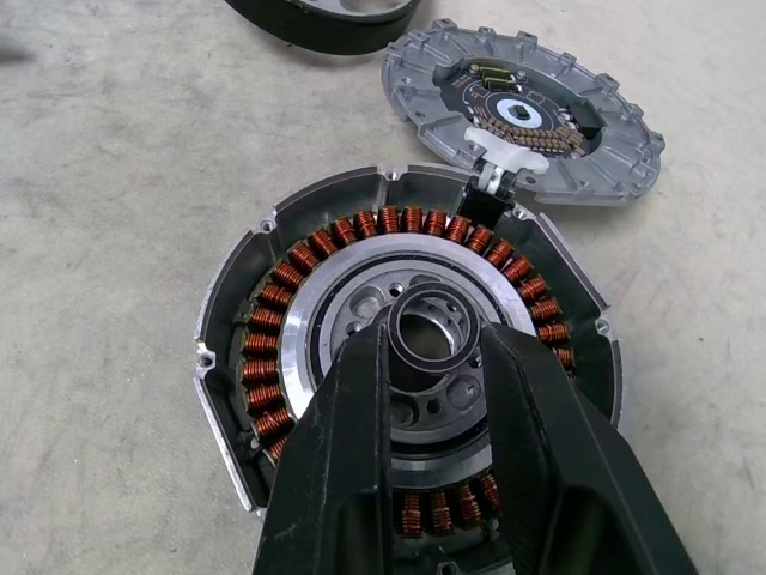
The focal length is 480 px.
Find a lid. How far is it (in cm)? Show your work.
Pixel: (456, 80)
Endpoints: (387, 49), (653, 182)
Apparent size = √((653 - 387)² + (182 - 49)²) = 297 px
Physical size ≈ 9.1 cm
Depth = focal length · physical size / apparent size = 480 · 9.1 / 297 = 14.7 cm
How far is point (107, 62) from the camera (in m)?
0.160
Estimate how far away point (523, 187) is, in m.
0.123
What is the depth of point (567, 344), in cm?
11.6
